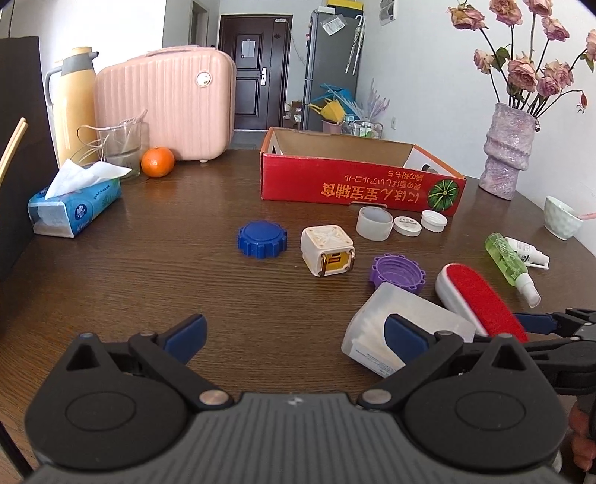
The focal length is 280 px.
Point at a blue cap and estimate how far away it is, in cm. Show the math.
Position in the image: (262, 239)
Edge pixels: (237, 239), (287, 239)
Size in the image = 287 - 237 = 50 px
Real size: about 5.3 cm
Depth = focal length * real size / size in the image = 280 * 5.3 / 50 = 29.7 cm
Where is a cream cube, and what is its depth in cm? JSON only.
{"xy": [327, 251], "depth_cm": 25.2}
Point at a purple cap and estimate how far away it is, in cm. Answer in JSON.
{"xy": [398, 270], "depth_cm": 25.9}
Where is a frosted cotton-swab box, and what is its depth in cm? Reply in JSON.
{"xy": [406, 305], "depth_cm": 18.6}
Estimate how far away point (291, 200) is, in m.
0.404
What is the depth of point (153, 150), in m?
0.439
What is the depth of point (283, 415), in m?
0.052
